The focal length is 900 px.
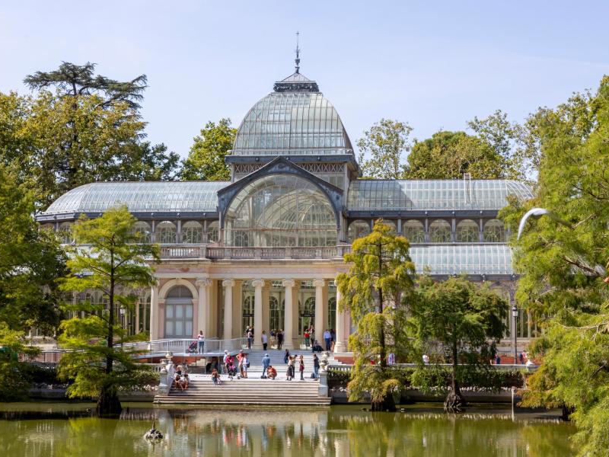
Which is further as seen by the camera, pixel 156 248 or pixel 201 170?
pixel 201 170

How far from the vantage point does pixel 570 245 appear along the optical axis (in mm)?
26618

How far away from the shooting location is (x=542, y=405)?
37.6 m

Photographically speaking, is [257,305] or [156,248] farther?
[257,305]

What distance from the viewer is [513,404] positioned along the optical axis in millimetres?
40668

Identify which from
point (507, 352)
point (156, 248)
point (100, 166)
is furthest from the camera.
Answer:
point (100, 166)

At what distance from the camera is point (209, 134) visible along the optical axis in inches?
3115

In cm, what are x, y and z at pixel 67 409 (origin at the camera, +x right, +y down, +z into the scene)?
(-1096, 836, 4200)

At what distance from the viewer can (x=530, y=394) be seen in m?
34.5

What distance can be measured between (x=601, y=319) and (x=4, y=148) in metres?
51.2

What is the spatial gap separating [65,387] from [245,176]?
1808 cm

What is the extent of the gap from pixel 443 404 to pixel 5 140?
3824 centimetres

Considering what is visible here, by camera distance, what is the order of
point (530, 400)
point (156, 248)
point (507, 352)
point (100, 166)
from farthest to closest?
1. point (100, 166)
2. point (507, 352)
3. point (156, 248)
4. point (530, 400)

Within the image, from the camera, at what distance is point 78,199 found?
61.6 m

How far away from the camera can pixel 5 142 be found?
6486cm

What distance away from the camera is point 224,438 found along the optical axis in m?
32.4

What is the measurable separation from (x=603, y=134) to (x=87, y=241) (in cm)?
2272

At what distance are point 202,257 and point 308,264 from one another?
6.42 meters

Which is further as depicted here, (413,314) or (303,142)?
(303,142)

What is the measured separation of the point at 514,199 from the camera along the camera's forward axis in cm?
4054

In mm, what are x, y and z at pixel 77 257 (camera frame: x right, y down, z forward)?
(-9757, 1259, 39009)

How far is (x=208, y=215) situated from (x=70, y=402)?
18.3 m

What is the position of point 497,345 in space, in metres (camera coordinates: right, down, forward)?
(10.74, 6.50, 50.08)
